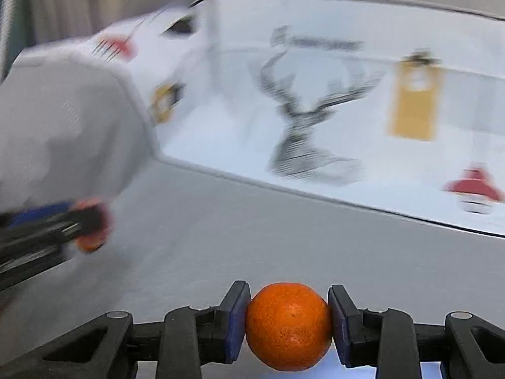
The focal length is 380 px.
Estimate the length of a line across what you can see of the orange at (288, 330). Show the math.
Physical size ≈ 3.1 cm
Opposite edges: (288, 282), (288, 371)
Size in pixels = 371 - 282 = 89 px
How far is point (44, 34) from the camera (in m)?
0.69
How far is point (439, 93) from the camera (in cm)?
47.4
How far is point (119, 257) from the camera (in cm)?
37.6
